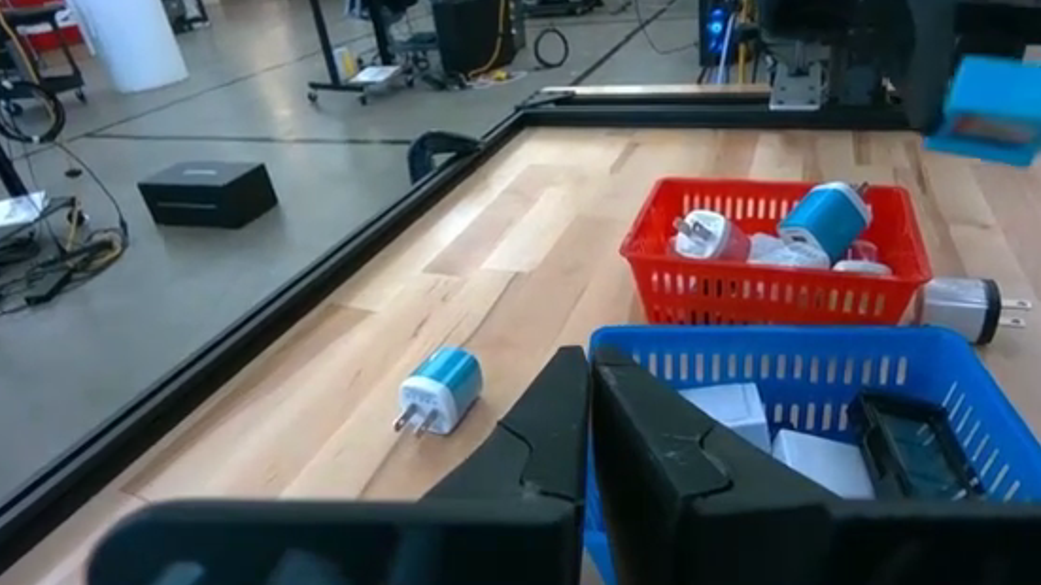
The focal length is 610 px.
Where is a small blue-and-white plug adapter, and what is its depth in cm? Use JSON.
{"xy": [441, 389], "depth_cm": 30.4}
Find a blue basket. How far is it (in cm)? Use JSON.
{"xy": [811, 367], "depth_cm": 26.6}
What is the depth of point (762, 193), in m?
0.397
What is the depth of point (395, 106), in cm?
395.2
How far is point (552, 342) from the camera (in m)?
0.370
